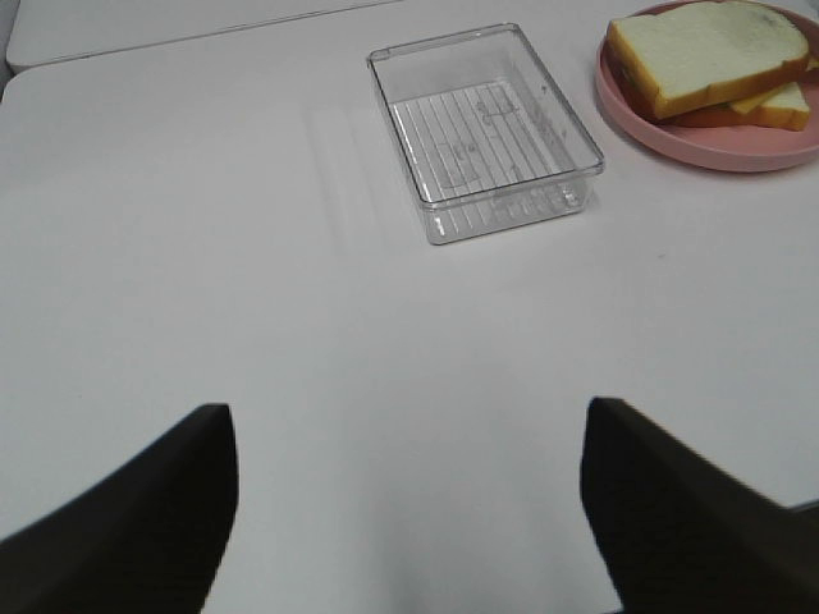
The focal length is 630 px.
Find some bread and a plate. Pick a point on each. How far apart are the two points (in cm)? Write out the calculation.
Bread: at (692, 56), depth ≈ 50.3 cm
Plate: at (730, 147), depth ≈ 50.0 cm
Gap in the image plane ≈ 7.8 cm
Depth gap = 50.3 − 50.0 = 0.3 cm
Straight-line distance = √(gap in the image plane² + depth gap²) = √(7.8² + 0.3²) = 7.8 cm
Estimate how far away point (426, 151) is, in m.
0.528
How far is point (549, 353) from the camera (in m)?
0.402
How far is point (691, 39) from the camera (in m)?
0.516
